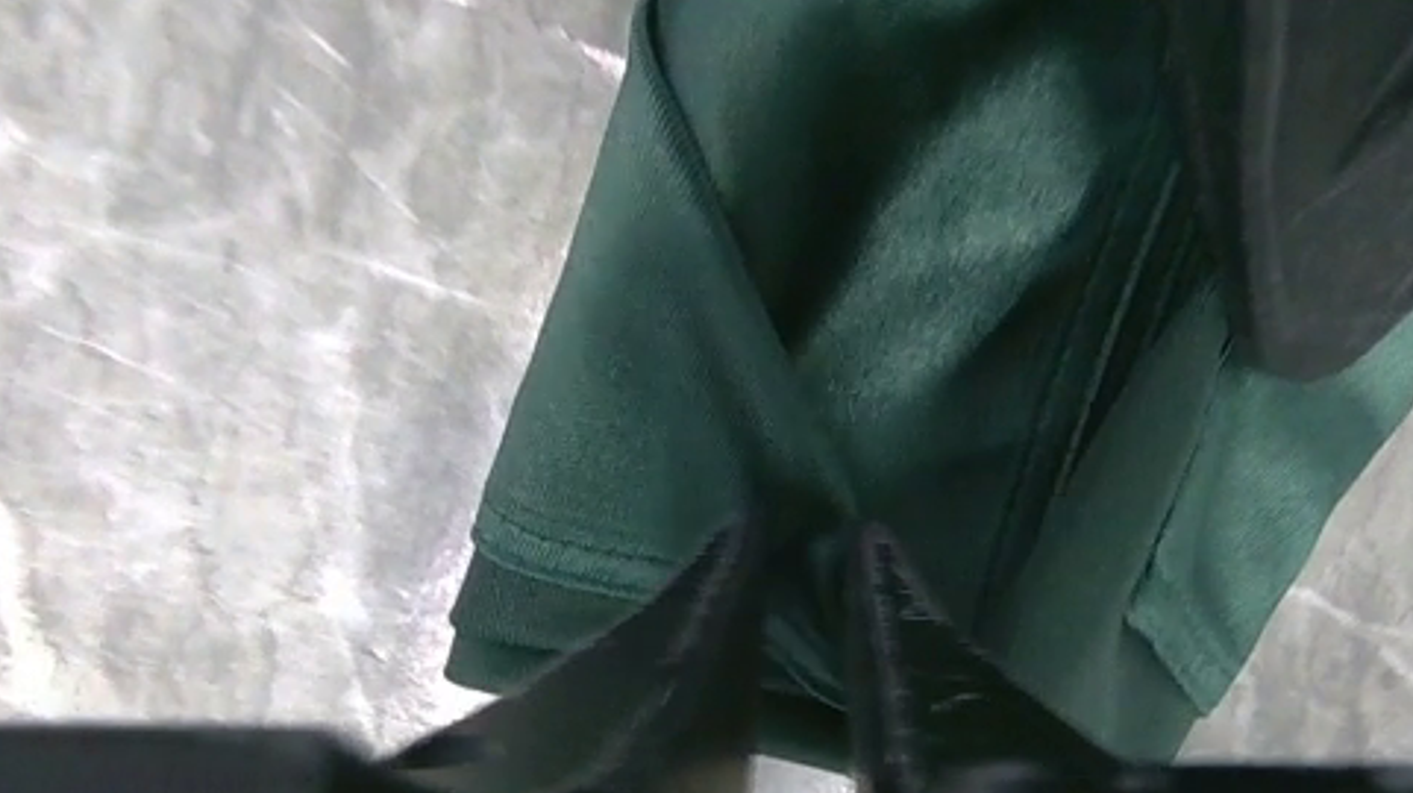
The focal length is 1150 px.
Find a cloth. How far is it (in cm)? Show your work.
Pixel: (891, 271)
Opposite edges: (603, 149), (1412, 406)
Apparent size = sqrt((1412 - 603)^2 + (406 - 149)^2) = 849 px
True size: about 11.7 cm
Distance from the camera = focal length * true size / apparent size = 1150 * 11.7 / 849 = 15.8 cm
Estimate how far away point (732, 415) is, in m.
0.152
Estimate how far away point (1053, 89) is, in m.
0.148
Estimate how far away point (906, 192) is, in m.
0.149
